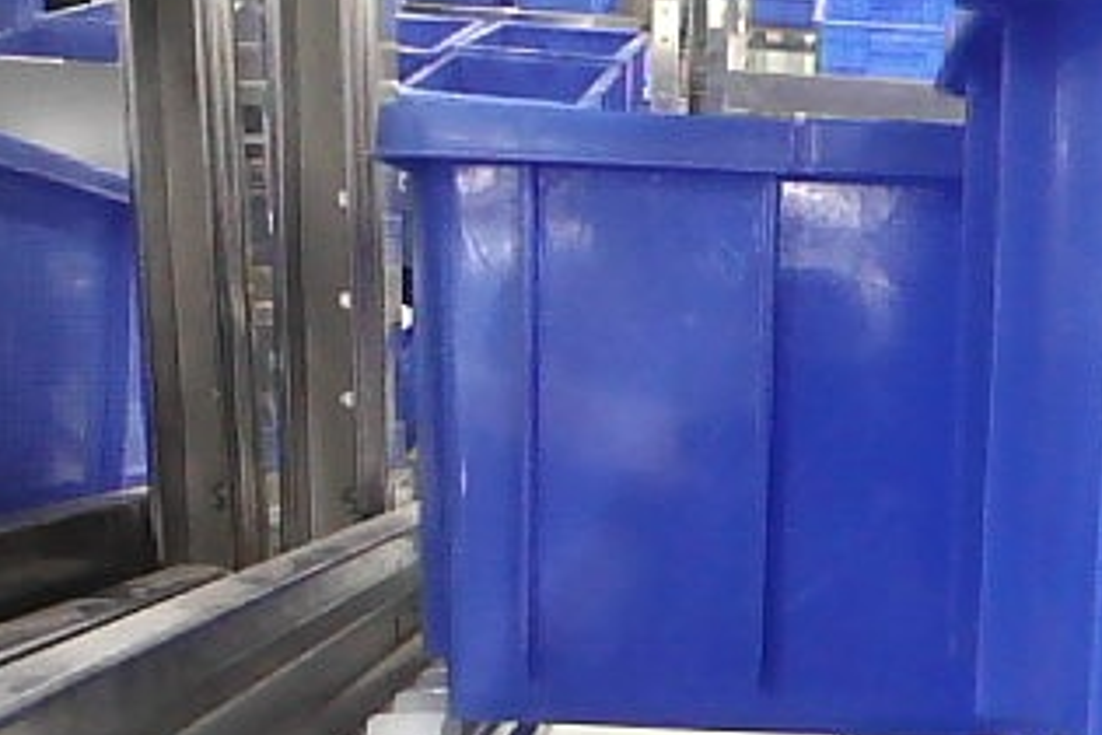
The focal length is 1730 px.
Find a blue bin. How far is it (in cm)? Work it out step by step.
Pixel: (704, 463)
Edge pixels: (667, 723), (686, 122)
Size in pixels = √((686 − 667)² + (723 − 122)²) = 601 px
Physical size ≈ 17.7 cm
Distance = focal length × physical size ÷ size in pixels = 1730 × 17.7 ÷ 601 = 51.0 cm
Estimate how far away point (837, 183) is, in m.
0.485
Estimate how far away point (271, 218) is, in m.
0.835
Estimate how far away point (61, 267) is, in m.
0.865
